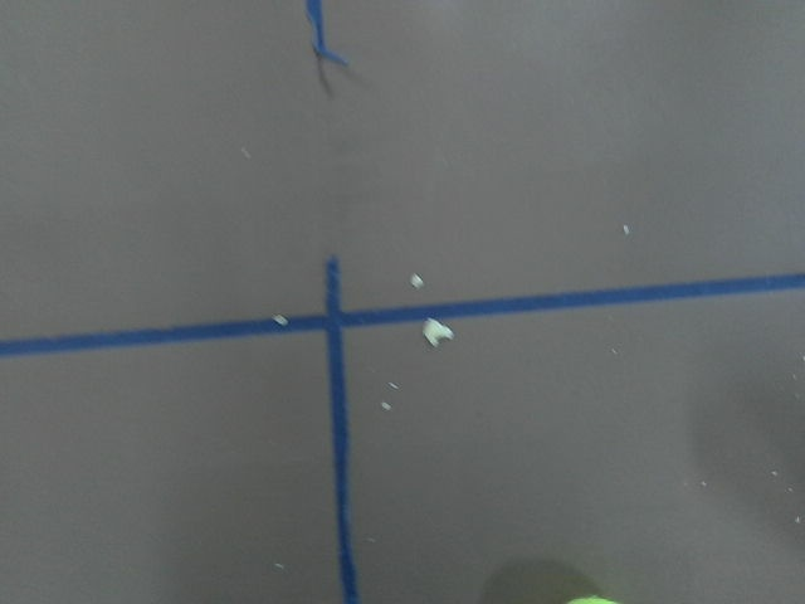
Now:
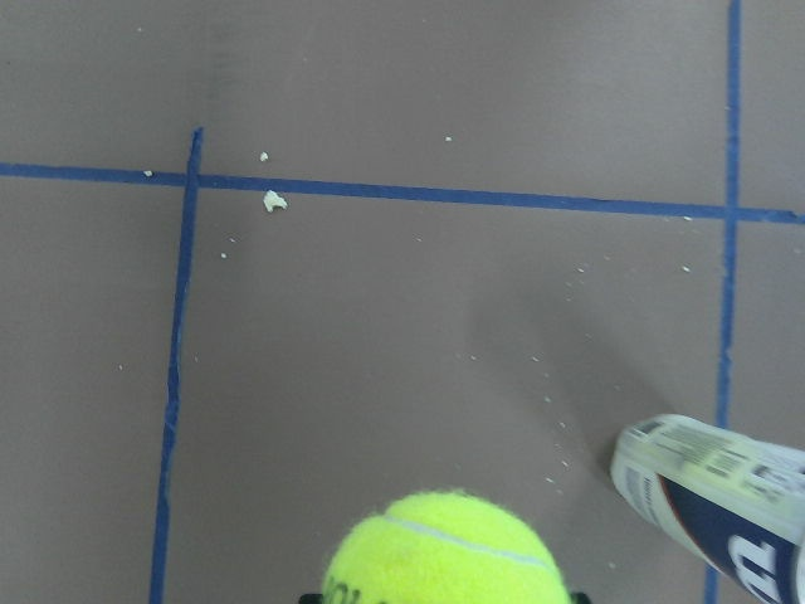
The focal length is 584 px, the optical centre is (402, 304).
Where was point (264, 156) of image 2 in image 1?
[417, 280]
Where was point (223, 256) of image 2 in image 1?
[385, 406]
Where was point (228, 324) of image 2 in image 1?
[404, 489]
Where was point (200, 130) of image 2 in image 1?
[335, 259]
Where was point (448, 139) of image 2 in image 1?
[626, 229]
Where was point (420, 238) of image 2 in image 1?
[615, 350]
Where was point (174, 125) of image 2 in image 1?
[303, 258]
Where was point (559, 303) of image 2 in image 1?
[788, 403]
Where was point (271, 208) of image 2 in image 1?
[435, 341]
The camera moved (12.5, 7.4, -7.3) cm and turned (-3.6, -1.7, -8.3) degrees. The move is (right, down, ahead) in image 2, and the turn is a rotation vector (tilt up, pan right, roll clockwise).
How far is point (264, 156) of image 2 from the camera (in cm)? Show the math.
Same point in image 1: (417, 280)
Lens distortion: small
Without the rotation = (417, 280) rotated by (3.6, 1.7, 8.3) degrees = (440, 247)
Disparity in x = 440 - 264 = 176 px
Pixels from centre = 440 - 402 = 38 px
Depth = (focal length * move right - pixels from centre * move ahead) / disparity = (584 * 12.5 - 38 * (-7.3)) / 176 = (7300 - (-277.4)) / 176 = 7577.4 / 176 = 43.1 cm
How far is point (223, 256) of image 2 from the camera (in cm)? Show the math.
Same point in image 1: (385, 406)
Lens distortion: small
Without the rotation = (385, 406) rotated by (3.6, 1.7, 8.3) degrees = (391, 366)
Disparity in x = 391 - 223 = 168 px
Pixels from centre = 391 - 402 = -11 px
Depth = (focal length * move right - pixels from centre * move ahead) / disparity = (584 * 12.5 - (-11) * (-7.3)) / 168 = (7300 - 80.3) / 168 = 7219.7 / 168 = 43.0 cm
